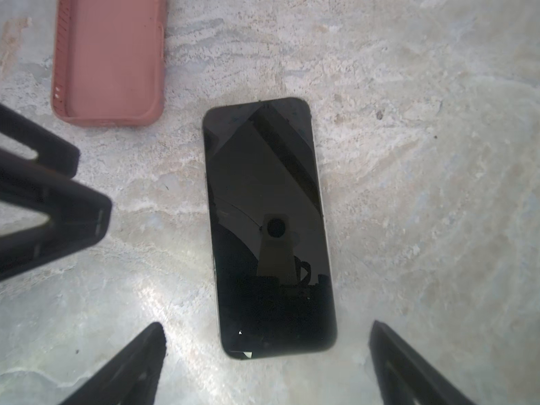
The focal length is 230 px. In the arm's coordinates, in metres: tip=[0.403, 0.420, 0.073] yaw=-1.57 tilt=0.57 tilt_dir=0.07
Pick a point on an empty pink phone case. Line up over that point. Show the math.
Empty pink phone case: pixel (110, 60)
Spot straight below the gripper: (268, 300)
Gap right in the image ≈ -0.113 m
Gap up in the image ≈ 0.154 m
Image right, in the arm's axes = (cos(yaw), sin(yaw)) = (cos(-1.57), sin(-1.57)) = (0.001, -1.000)
Image up, in the arm's axes = (-sin(yaw), cos(yaw)) = (1.000, 0.001)
Move = gap right · image right + gap up · image up = -0.113 · (0.001, -1.000) + 0.154 · (1.000, 0.001) = (0.154, 0.113) m
Target = tip + move = (0.403, 0.420) + (0.154, 0.113) = (0.557, 0.533) m
Length of the move = √(0.154² + 0.113²) = 0.191 m
Lined up before the move (within 0.02 m)? 0.191 ≥ 0.02, so no
